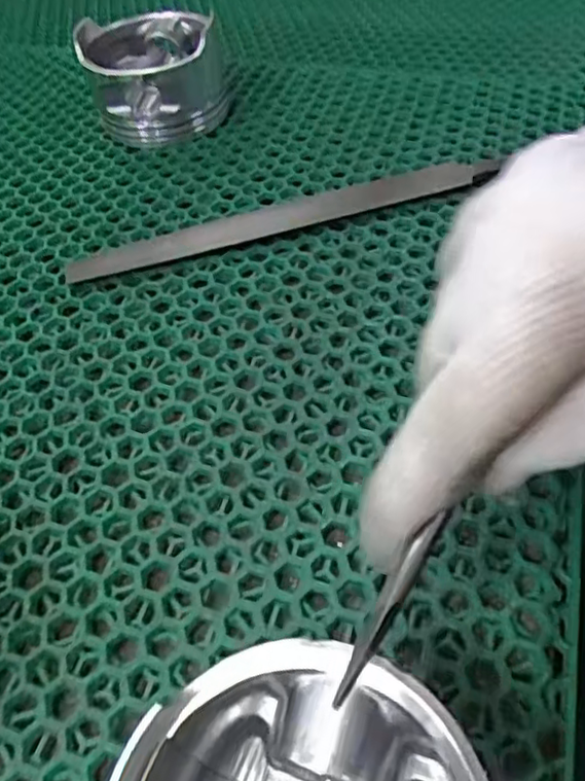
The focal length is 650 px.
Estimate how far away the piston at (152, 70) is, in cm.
37.8
